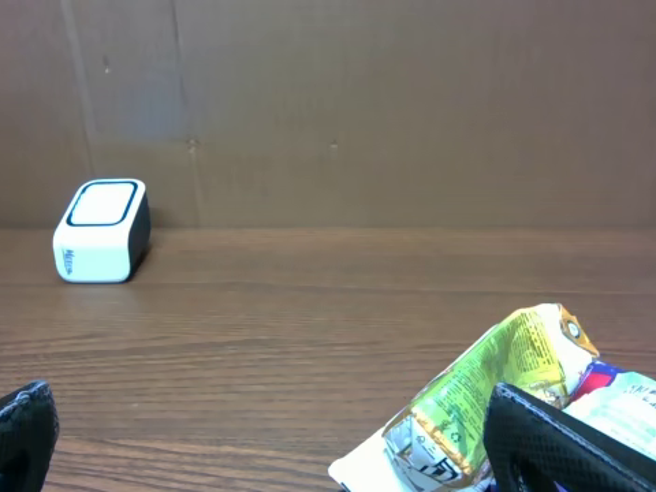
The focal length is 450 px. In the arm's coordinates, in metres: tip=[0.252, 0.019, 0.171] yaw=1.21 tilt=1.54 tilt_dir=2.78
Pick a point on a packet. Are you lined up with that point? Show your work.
Packet: pixel (422, 455)
Where the gripper would land if lowered straight down: below the picture
Offset right in the picture ≈ 0.070 m
Offset up in the picture ≈ 0.076 m
Picture right, in the arm's axes = (cos(yaw), sin(yaw)) = (cos(1.21), sin(1.21)) = (0.353, 0.936)
Picture up, in the arm's axes = (-sin(yaw), cos(yaw)) = (-0.936, 0.353)
Move = offset right × picture right + offset up × picture up = 0.070 × (0.353, 0.936) + 0.076 × (-0.936, 0.353) = (-0.046, 0.092) m
Target = tip + move = (0.252, 0.019) + (-0.046, 0.092) = (0.206, 0.111) m
Distance to move = √((-0.046)² + 0.092²) = 0.103 m
Lined up (within 0.02 m)? 0.103 ≥ 0.02, so no
